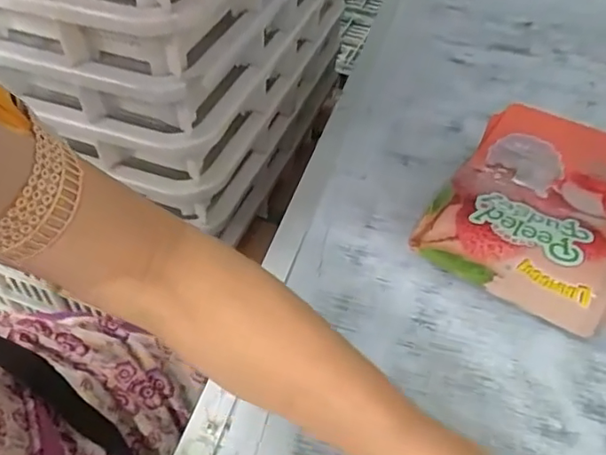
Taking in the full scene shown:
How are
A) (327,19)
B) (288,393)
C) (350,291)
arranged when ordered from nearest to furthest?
(288,393) < (350,291) < (327,19)

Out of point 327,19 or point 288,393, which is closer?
point 288,393

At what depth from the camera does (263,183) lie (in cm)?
70.8

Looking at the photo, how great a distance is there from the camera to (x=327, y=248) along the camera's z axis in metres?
0.495

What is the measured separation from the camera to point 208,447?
370mm

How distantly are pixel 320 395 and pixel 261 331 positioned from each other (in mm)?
45

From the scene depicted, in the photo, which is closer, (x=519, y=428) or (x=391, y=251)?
(x=519, y=428)

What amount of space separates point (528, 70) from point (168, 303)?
1.868 feet

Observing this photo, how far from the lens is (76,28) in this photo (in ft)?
1.562

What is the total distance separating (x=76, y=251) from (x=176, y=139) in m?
0.245

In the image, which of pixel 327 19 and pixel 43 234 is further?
pixel 327 19

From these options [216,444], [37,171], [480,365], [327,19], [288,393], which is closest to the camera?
[37,171]

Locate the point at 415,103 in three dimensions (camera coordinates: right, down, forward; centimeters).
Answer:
(13.3, -14.6, 65.2)

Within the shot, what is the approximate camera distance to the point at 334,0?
856 mm

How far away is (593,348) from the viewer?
0.424 m

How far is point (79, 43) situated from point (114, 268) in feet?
0.937

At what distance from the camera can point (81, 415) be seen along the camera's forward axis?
0.421m

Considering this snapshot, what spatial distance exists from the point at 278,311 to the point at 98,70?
12.20 inches

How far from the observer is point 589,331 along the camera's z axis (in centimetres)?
42.1

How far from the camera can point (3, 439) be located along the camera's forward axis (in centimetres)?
34.4

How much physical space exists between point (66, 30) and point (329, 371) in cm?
37.6

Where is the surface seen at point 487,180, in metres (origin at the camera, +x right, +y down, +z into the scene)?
(0.176, -0.044, 0.526)

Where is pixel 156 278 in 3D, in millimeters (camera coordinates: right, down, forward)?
(-79, 28, 299)
